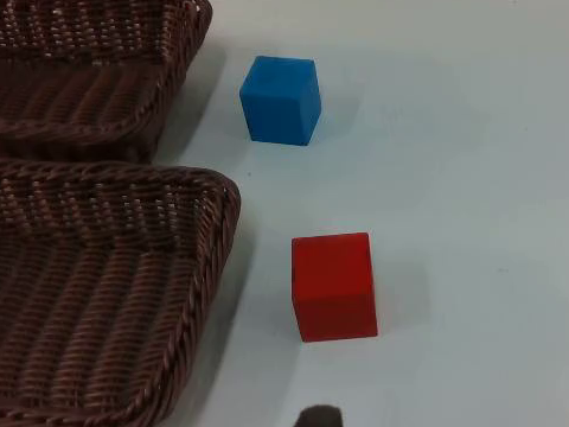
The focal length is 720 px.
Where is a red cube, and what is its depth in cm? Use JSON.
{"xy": [334, 286], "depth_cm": 43.4}
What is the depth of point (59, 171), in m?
0.494
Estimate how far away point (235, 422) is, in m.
0.434
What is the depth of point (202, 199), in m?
0.479
